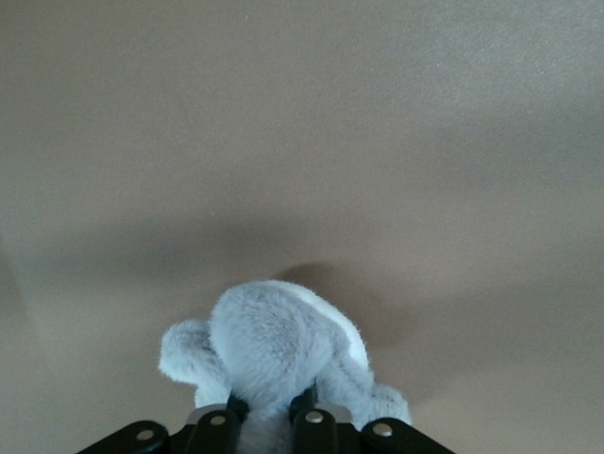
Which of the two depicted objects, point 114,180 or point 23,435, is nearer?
point 114,180

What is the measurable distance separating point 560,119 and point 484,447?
0.526ft

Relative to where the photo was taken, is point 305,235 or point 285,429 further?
point 305,235

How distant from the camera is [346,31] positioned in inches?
6.75

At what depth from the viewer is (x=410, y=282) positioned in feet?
0.62

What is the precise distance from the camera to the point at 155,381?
21.5 cm

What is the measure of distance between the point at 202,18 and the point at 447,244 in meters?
0.15

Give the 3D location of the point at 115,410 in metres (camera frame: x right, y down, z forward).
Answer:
(-0.104, 0.102, 0.222)

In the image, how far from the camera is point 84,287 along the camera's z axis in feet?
0.69

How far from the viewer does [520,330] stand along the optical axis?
188 mm

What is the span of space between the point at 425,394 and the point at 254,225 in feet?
0.39

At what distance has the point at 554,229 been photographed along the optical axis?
17.8 centimetres

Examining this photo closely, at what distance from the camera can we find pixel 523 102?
0.17m

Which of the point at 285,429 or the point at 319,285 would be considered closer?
the point at 285,429

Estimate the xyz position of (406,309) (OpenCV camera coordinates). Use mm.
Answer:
(50, 39, 191)

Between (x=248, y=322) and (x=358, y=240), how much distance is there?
75 mm

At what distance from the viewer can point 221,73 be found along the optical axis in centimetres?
18.0

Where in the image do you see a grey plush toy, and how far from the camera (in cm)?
(275,347), 12.6 cm
